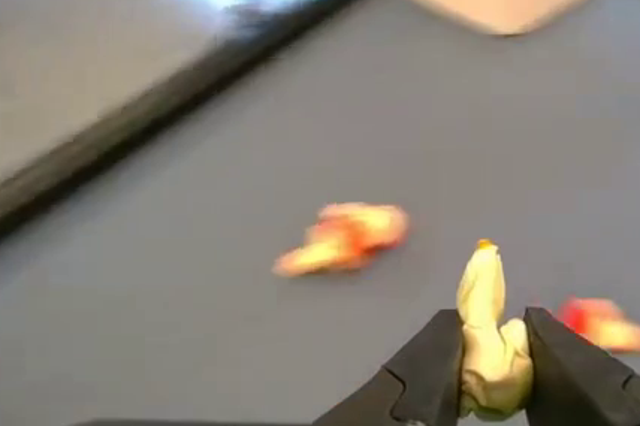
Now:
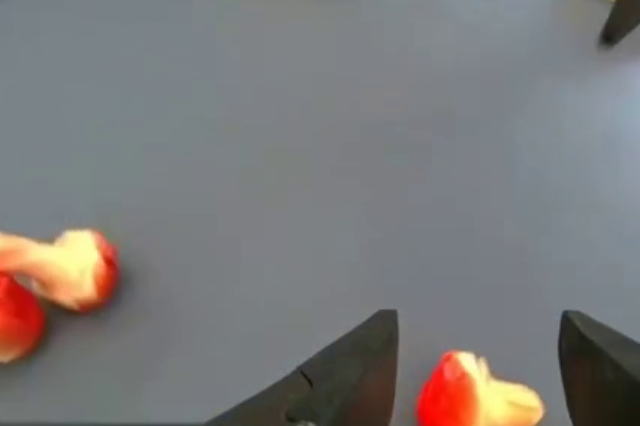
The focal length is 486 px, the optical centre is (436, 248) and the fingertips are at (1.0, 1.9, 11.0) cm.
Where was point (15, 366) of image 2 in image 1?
[353, 276]
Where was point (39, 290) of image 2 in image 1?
[359, 236]
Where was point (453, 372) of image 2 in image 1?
[580, 315]
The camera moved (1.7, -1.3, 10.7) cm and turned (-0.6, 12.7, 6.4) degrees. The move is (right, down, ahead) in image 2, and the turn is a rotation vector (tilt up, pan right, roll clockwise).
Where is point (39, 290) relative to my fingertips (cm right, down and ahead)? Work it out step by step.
In image 1: (359, 236)
Lens distortion: small
Corrected for the turn = (359, 236) rotated by (0.6, -12.7, -6.4) degrees = (242, 245)
Disparity in x = 242 - 39 = 203 px
Pixels from centre = 242 - 436 = -194 px
Depth = (focal length · move right - pixels from centre · move ahead) / disparity = (486 · 1.7 - (-194) · 10.7) / 203 = (826.2 - (-2075.8)) / 203 = 2902 / 203 = 14.3 cm
Right of the camera ≈ -11.9 cm
Down from the camera ≈ 1.3 cm
From the fingertips = (right, down, depth) - fingertips = (-11.9, 1.3, 14.3) - (1.0, 1.9, 11.0) = (-12.9, -0.6, 3.3) cm
Between the fingers? no
